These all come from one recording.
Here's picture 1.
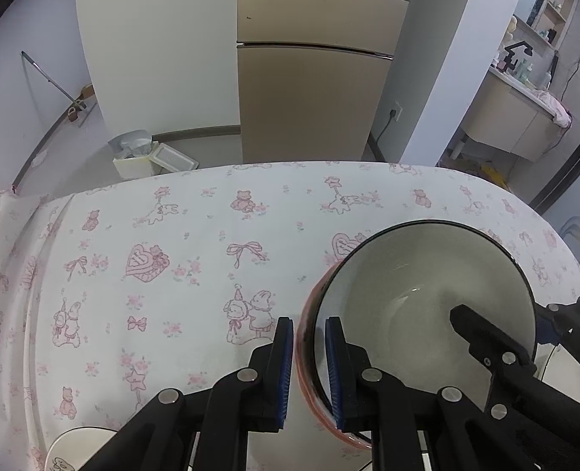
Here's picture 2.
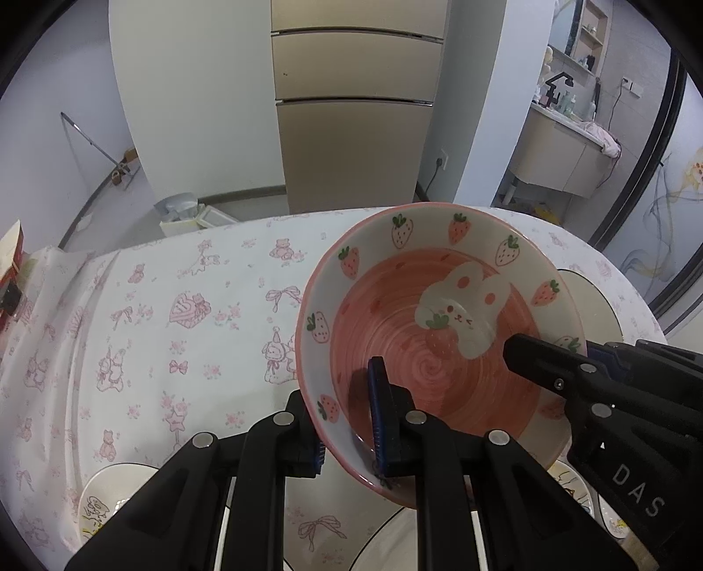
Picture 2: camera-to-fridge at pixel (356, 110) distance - 72 cm
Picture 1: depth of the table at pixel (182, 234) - 23 cm
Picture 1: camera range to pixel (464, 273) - 12 cm
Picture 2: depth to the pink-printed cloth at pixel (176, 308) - 22 cm
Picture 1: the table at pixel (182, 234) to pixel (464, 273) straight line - 23 cm
